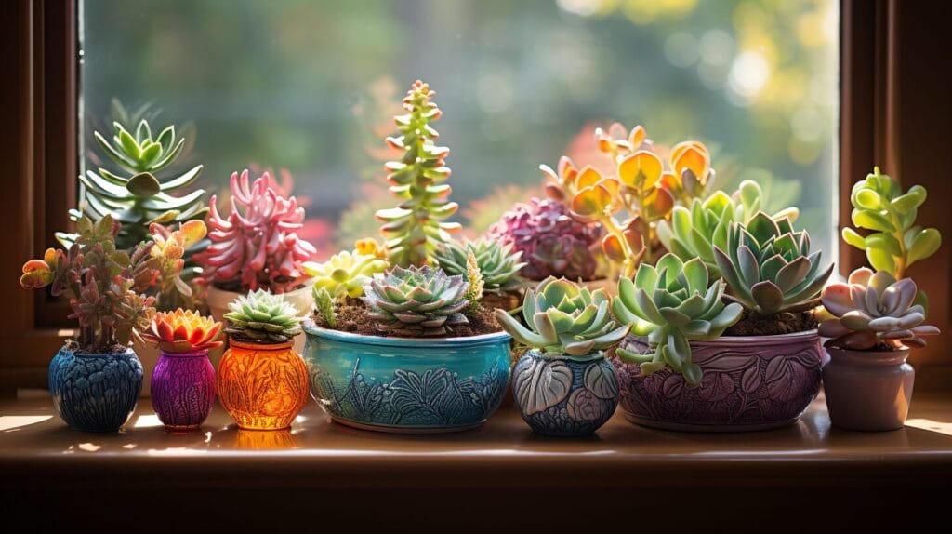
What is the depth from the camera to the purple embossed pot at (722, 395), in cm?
95.7
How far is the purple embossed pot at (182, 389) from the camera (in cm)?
96.5
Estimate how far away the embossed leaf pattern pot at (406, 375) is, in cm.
93.8
